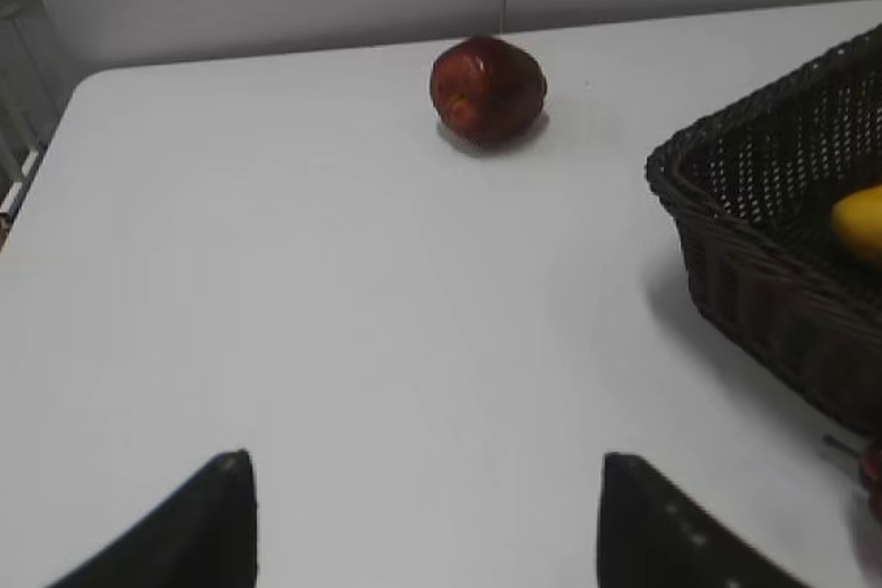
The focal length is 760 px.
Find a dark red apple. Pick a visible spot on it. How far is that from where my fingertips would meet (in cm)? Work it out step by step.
Where the fingertips would meet: at (427, 511), depth ≈ 12.0 cm
Dark red apple: at (488, 90), depth ≈ 55.2 cm
Forward = object depth − fingertip depth = 55.2 − 12.0 = 43.2 cm
Right of the fingertips ≈ 5.2 cm
Down from the fingertips ≈ -18.9 cm
Total distance = √(forward² + right² + down²) = √(43.2² + 5.2² + (-18.9)²) = 47.4 cm
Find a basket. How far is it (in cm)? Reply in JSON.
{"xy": [780, 290], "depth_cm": 33.8}
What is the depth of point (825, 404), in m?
0.380
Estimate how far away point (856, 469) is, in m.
0.382
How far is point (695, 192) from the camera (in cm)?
39.3
